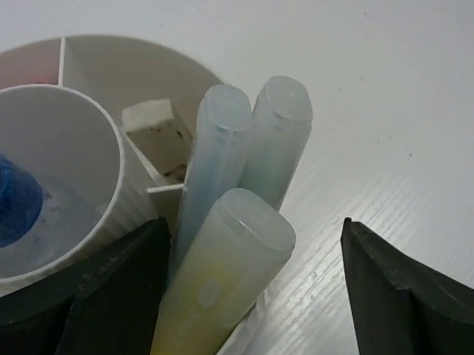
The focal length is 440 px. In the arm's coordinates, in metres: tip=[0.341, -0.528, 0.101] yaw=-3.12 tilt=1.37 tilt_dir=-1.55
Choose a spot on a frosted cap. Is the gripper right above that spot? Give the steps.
Frosted cap: at (244, 213)
Spot straight below the gripper: (253, 232)
Error right in the image: about 0.000 m
Error up in the image: about -0.008 m, ignoring height (the point only appears above the landing spot because of the viewpoint)
Image right, in the arm's axes = (cos(yaw), sin(yaw)) = (cos(-3.12), sin(-3.12)) = (-1.000, -0.022)
Image up, in the arm's axes = (-sin(yaw), cos(yaw)) = (0.022, -1.000)
Move = error right * image right + error up * image up = 0.000 * (-1.000, -0.022) + (-0.008) * (0.022, -1.000) = (0.000, 0.008) m
New position = tip + move = (0.341, -0.528) + (0.000, 0.008) = (0.341, -0.520) m
Length of the move = sqrt(0.000^2 + 0.008^2) = 0.008 m
Lined up (within 0.02 m)? 0.008 < 0.02, so yes
